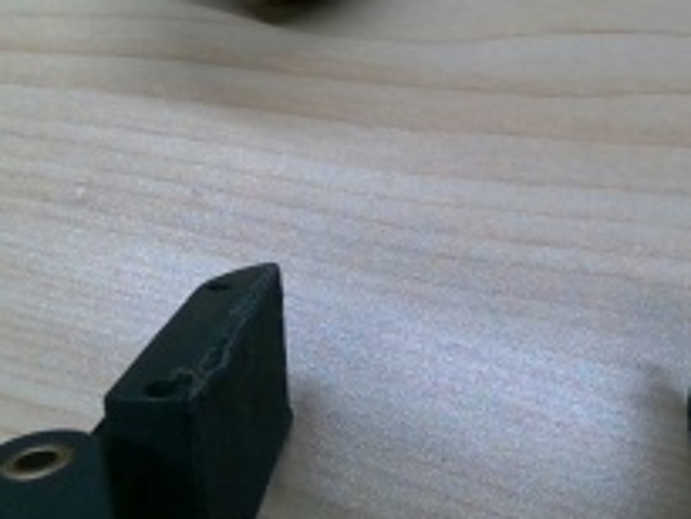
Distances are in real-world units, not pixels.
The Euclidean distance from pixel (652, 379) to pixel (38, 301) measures 10 cm.
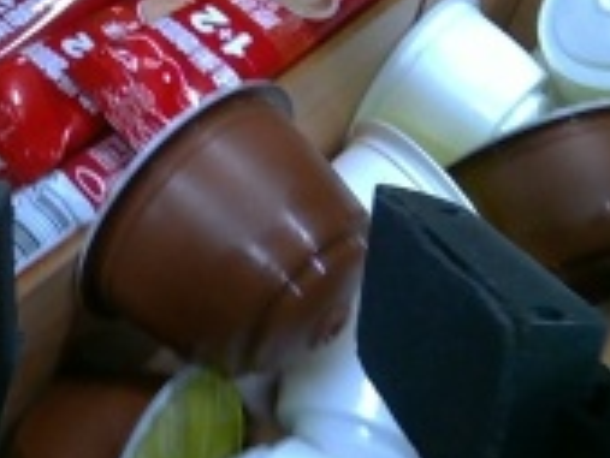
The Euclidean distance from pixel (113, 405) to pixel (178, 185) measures 4 cm.
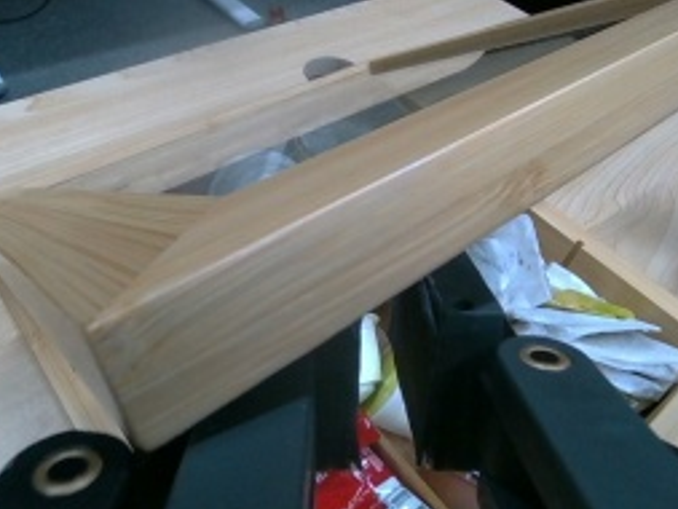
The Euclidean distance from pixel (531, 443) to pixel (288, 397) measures 3 cm.
